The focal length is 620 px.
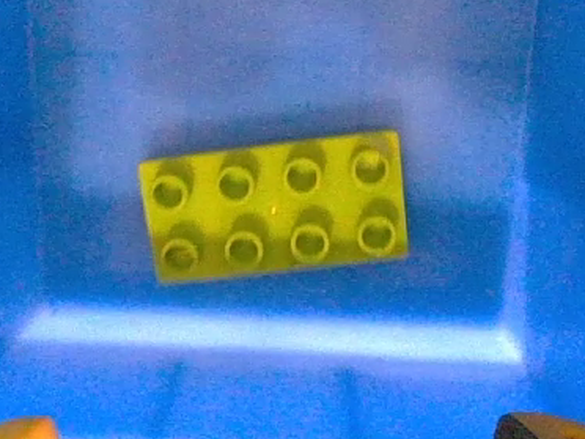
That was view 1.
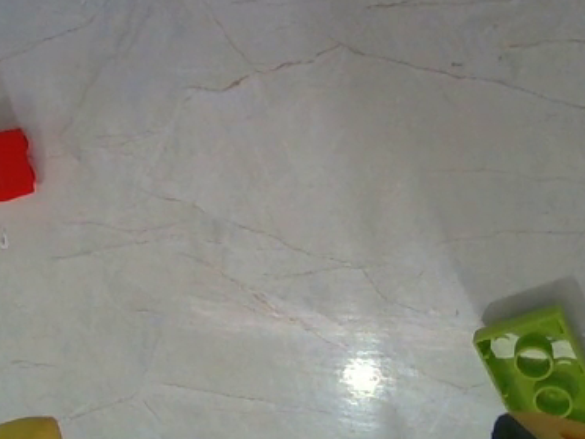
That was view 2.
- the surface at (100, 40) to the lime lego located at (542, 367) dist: 22.1 cm
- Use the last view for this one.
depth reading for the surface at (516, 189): 22.0 cm
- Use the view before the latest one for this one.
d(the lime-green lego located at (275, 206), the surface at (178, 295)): 3.7 cm
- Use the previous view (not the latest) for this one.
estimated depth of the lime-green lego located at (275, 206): 15.5 cm
